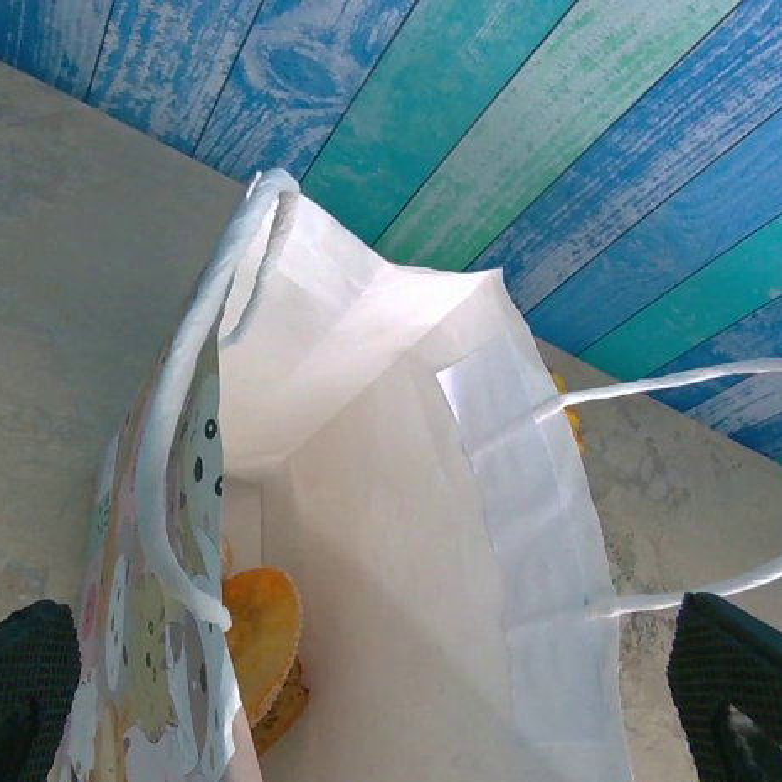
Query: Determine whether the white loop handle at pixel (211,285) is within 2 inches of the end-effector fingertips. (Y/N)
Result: N
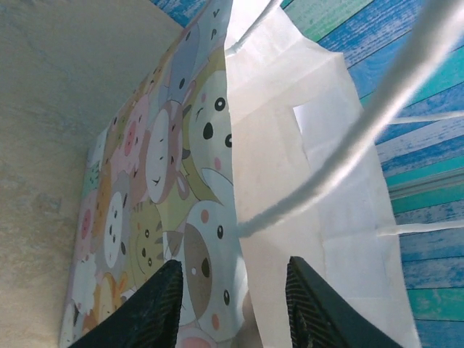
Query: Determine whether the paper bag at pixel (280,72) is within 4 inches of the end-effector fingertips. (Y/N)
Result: N
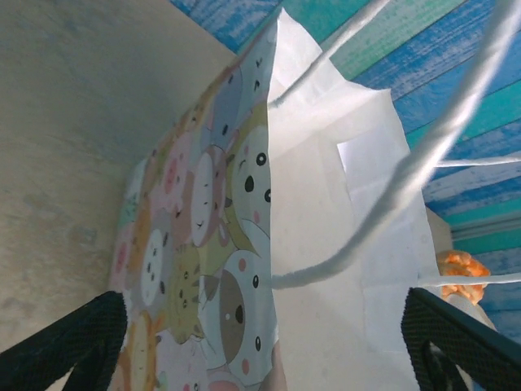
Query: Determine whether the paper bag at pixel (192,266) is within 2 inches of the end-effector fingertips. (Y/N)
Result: N
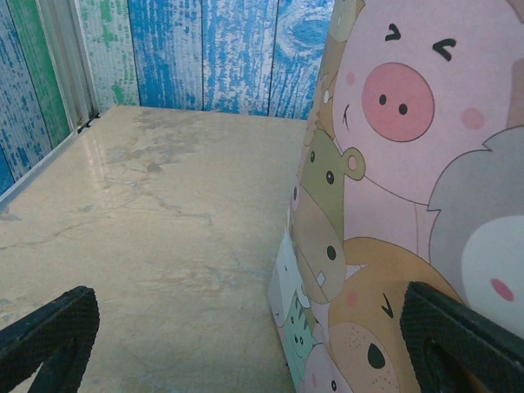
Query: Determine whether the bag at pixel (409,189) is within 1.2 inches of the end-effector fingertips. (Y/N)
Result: N
